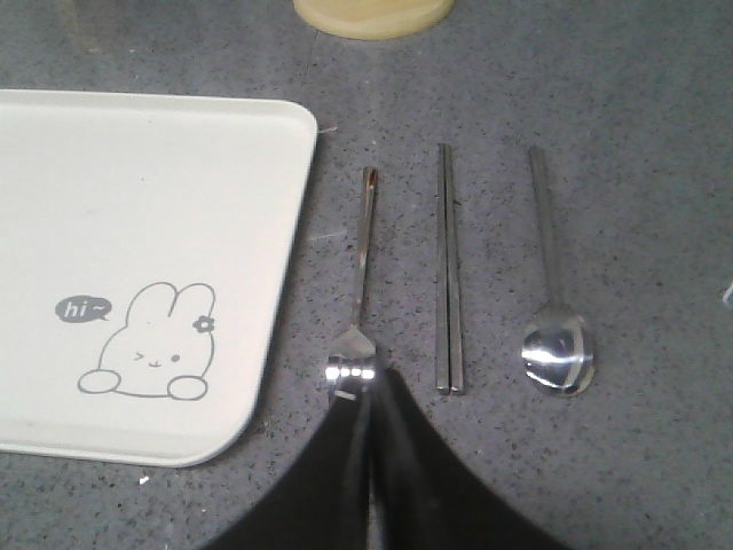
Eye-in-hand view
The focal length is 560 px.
- Judging from the image, how far is the point at <23, 314> from the point at <477, 250> (centimetres)?
- It comes to 26.2 centimeters.
- If I'm looking through this camera, how far away is the point at <23, 314> (centimetres)?
- Looks like 31.9 centimeters.
- I need to know which is nearer the camera, the point at <309, 105> or the point at <722, 414>.
- The point at <722, 414> is nearer.
- Is the point at <109, 94> or the point at <477, 250> the nearer one?
- It's the point at <477, 250>.
- From where this photo was taken, how far away is the point at <473, 103> (centimetres)?
- The depth is 42.6 centimeters.
